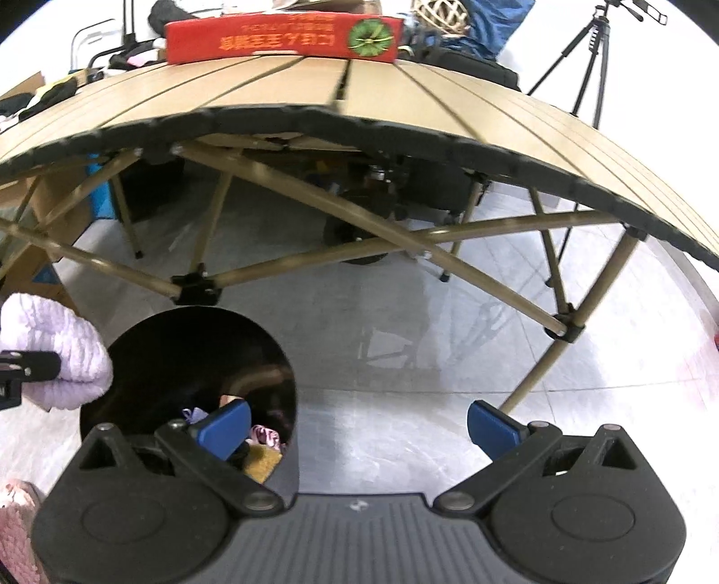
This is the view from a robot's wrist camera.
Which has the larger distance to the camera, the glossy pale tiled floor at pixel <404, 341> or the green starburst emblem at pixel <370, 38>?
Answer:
glossy pale tiled floor
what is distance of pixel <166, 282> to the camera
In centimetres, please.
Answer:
28.0
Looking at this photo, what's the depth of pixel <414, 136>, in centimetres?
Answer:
11.1
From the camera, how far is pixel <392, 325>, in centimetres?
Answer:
71.3
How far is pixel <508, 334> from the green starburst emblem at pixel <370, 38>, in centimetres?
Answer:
67.4
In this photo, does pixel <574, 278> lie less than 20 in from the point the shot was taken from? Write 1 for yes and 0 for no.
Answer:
0
